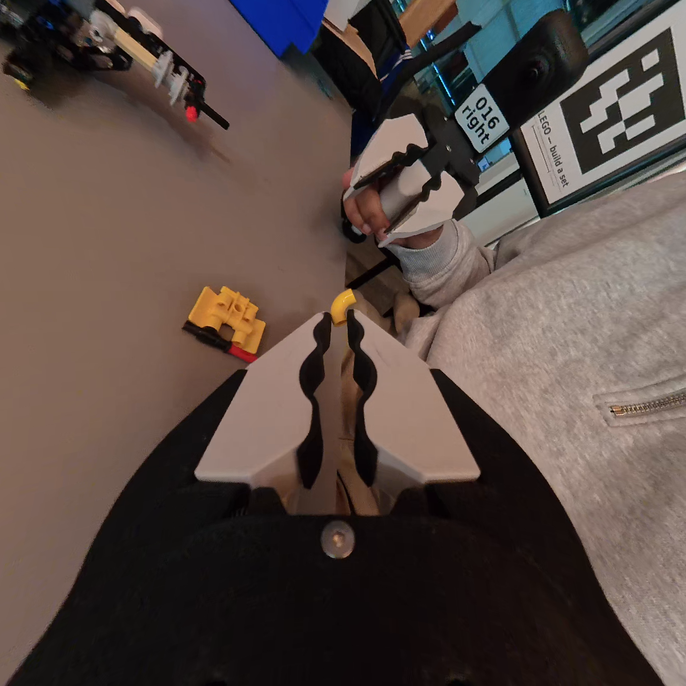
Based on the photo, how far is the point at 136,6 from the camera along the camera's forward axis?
0.21 metres

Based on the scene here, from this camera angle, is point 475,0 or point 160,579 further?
point 475,0

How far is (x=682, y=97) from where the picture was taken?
0.51 meters

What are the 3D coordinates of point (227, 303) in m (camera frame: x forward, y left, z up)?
(0.159, 0.064, 0.022)

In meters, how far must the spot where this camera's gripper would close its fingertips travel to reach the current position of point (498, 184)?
0.73

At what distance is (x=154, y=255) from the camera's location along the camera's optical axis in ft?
0.48

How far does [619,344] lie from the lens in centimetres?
21.4

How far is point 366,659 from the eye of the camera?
3.8cm

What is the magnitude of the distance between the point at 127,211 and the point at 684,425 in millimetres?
340

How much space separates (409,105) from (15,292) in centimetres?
25.0

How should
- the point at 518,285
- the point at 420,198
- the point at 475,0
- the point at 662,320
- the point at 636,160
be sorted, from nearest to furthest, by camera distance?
the point at 420,198
the point at 662,320
the point at 518,285
the point at 636,160
the point at 475,0

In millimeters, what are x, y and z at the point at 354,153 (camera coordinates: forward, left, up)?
(2332, -91, 1538)

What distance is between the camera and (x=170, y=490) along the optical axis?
6.1 cm

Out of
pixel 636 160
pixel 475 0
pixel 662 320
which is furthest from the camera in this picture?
pixel 475 0

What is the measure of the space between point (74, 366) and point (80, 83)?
158 mm

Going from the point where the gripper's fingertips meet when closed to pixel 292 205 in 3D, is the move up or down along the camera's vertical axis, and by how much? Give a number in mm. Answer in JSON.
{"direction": "up", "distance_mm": 110}

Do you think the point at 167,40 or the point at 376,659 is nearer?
the point at 376,659

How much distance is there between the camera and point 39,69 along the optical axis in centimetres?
12.7

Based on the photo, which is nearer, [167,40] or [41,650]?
[41,650]

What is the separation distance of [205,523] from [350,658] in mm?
33

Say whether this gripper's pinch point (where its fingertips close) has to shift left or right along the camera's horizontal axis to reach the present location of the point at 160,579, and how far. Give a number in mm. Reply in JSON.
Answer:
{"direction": "left", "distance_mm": 29}

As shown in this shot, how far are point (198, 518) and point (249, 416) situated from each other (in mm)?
27

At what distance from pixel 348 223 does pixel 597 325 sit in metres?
0.24

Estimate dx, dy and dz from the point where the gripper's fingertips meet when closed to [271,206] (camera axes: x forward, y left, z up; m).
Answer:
(0.083, 0.059, 0.098)

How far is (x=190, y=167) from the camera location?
0.19 meters

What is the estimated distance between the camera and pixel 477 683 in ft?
0.12

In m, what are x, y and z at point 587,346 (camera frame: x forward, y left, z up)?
(0.223, -0.189, -0.003)
